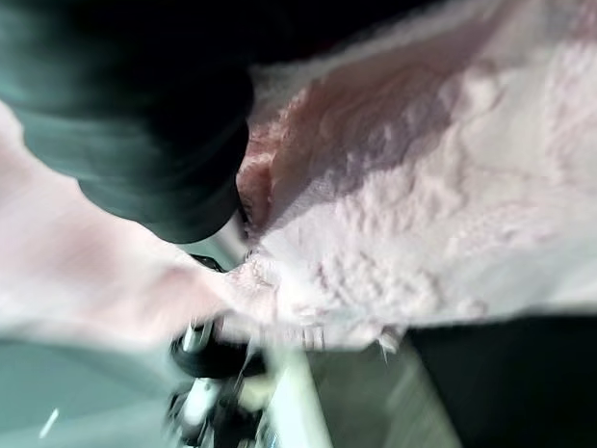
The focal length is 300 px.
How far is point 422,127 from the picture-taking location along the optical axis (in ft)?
0.38

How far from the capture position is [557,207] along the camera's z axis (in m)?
0.14

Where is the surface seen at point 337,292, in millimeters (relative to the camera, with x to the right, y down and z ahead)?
(21, 37, 162)

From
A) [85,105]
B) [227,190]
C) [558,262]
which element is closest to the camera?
[85,105]

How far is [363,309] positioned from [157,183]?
142 mm

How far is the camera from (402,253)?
146 millimetres

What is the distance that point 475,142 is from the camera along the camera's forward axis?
11.9 centimetres

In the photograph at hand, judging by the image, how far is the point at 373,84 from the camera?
0.362 feet

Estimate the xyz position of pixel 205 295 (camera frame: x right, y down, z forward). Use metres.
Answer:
(-0.054, 0.042, 0.173)

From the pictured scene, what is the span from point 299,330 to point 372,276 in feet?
0.18

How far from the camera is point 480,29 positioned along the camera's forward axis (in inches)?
4.13

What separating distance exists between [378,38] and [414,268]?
106 mm

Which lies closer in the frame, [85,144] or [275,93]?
[85,144]

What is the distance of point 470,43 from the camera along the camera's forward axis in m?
0.11

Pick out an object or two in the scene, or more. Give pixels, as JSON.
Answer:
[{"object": "towel", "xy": [424, 212]}]

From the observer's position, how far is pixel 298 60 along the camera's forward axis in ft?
0.29

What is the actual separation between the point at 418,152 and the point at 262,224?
2.53 inches

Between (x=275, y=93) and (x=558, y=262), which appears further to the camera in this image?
(x=558, y=262)
